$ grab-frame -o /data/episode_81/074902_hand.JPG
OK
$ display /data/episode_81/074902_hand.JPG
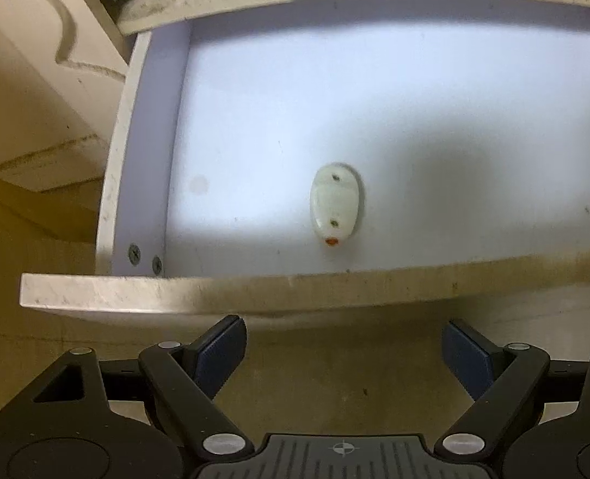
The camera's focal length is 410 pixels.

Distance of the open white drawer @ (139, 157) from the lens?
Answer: roughly 24.6 centimeters
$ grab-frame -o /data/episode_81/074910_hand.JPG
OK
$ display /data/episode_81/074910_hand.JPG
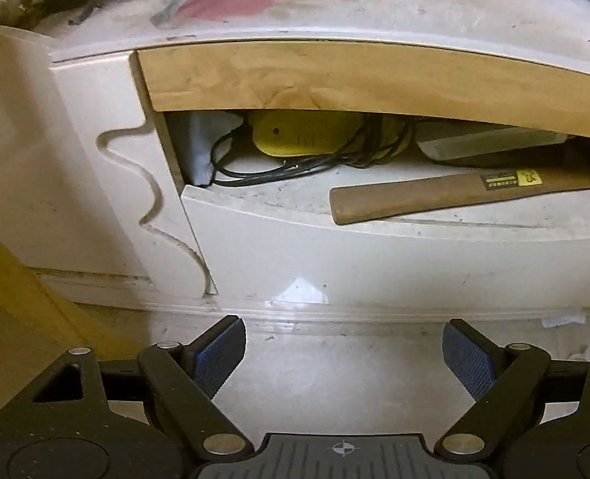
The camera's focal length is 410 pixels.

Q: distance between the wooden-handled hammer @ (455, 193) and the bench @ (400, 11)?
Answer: roughly 16.4 centimeters
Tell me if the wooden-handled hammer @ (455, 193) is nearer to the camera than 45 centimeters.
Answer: yes
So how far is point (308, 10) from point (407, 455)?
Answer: roughly 24.5 centimeters
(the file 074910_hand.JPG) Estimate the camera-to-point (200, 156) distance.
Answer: roughly 35.0 centimeters
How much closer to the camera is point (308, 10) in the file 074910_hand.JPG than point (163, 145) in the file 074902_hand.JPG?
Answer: 6.0 centimeters
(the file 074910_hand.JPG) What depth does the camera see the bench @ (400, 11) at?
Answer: roughly 22.0 centimeters
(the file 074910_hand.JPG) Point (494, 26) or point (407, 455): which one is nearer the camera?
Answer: point (407, 455)
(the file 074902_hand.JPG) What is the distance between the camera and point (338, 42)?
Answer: roughly 30.8 centimeters
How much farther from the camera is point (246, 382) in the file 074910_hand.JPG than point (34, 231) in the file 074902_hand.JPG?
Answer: 14.8 centimeters
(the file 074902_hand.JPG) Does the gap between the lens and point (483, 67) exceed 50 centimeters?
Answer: no
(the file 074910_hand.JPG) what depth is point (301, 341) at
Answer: roughly 46.9 centimeters
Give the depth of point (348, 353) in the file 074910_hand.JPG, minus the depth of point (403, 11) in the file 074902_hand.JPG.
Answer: 14.5 centimeters
